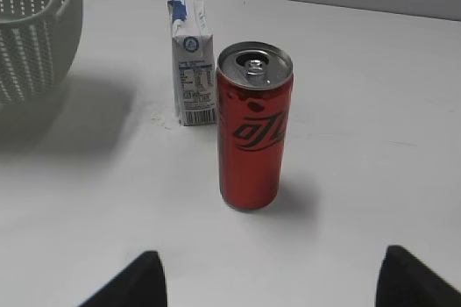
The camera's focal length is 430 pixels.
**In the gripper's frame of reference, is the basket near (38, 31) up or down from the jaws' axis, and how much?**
Up 5 cm.

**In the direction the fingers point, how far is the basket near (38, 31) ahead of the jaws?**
Roughly 26 cm.

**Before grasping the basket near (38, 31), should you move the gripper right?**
no

